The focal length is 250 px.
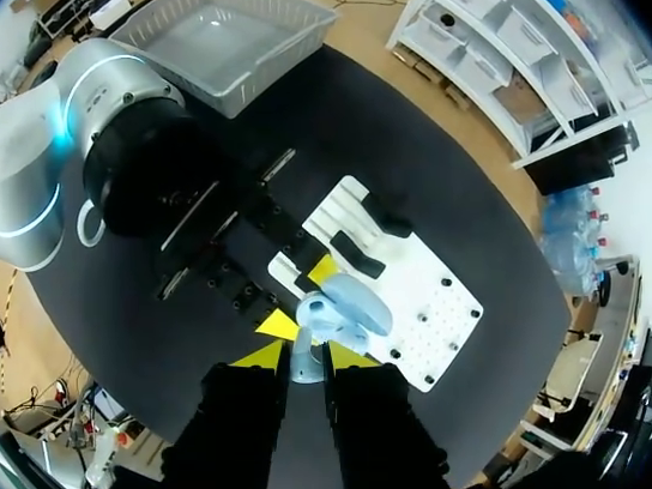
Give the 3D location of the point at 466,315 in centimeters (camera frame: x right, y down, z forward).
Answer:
(21.3, 10.5, 33.0)

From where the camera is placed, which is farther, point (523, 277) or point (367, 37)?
point (367, 37)

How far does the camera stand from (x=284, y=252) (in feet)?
0.481

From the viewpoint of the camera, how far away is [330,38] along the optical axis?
1201 millimetres

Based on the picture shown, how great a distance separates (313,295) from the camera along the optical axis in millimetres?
138

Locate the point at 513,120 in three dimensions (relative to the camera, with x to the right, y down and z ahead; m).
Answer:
(1.229, -0.816, 1.165)

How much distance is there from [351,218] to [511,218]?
310mm

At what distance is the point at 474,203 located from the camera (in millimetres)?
353

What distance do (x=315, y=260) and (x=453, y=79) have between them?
161.2cm

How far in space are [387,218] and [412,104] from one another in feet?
0.715

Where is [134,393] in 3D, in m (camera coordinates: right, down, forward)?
(-0.274, 0.215, 0.239)

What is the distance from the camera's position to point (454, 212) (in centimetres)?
34.4

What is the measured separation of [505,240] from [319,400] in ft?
1.284

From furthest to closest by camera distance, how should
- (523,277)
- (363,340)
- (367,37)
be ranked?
(367,37), (523,277), (363,340)

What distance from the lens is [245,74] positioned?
0.760 feet

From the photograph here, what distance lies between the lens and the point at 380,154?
1.084 feet

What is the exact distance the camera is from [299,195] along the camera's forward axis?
0.306 m

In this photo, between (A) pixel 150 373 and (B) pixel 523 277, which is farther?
(B) pixel 523 277

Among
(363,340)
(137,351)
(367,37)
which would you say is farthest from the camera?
(367,37)

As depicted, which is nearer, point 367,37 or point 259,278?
point 259,278

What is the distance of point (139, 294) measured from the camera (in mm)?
257

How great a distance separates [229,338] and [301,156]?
0.245 m

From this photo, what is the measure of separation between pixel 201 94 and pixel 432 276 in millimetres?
395
